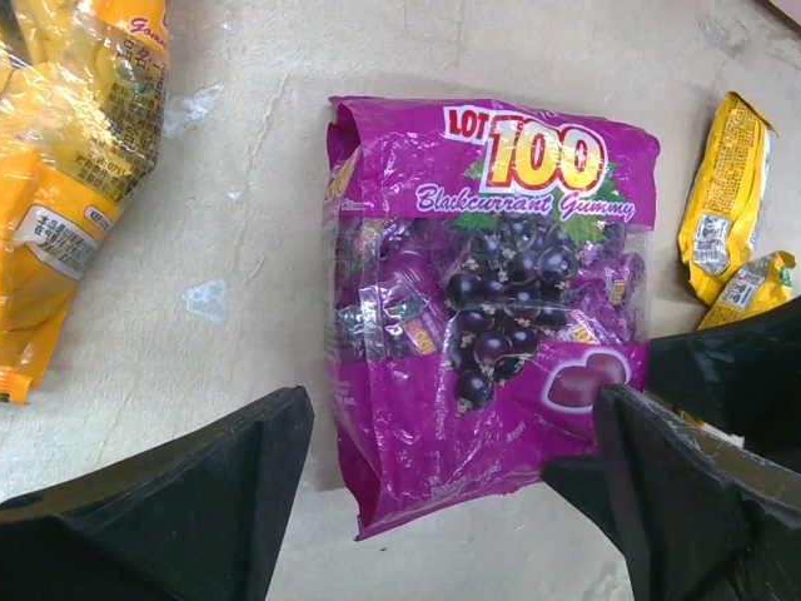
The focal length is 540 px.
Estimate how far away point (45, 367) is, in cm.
18.3
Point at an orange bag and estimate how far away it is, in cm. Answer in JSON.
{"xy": [51, 103], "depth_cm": 14.7}
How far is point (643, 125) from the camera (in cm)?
30.9
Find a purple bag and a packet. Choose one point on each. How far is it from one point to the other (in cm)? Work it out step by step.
Purple bag: pixel (491, 203), depth ≈ 19.8 cm
Packet: pixel (715, 238), depth ≈ 32.4 cm
Offset in the image plane ≈ 13.7 cm
Depth offset = 32.4 − 19.8 = 12.6 cm
Distance = √(offset in the image plane² + depth offset²) = √(13.7² + 12.6²) = 18.6 cm
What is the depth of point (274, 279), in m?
0.218
